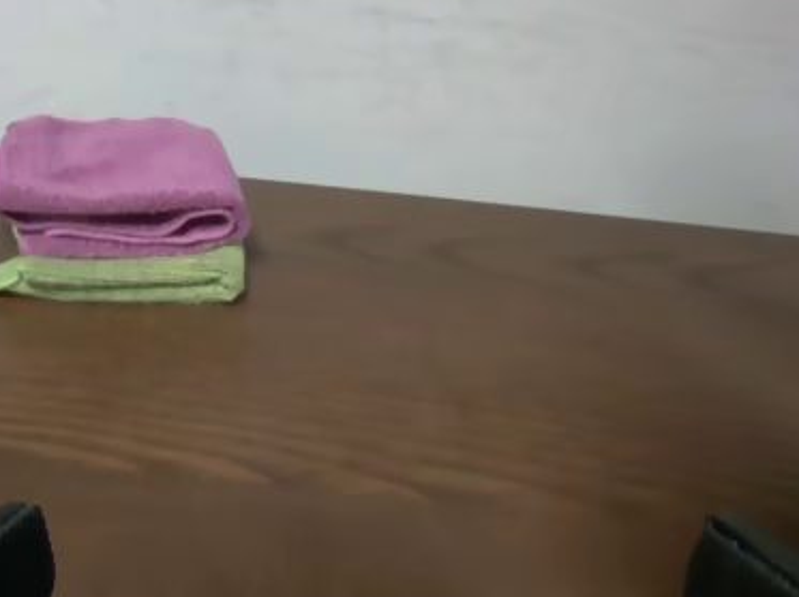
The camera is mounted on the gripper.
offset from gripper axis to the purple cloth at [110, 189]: 157 millimetres left, 56 millimetres down
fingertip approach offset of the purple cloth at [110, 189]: 344 millimetres
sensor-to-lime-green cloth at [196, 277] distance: 439 millimetres
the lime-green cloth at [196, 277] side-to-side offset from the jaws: 107 millimetres left
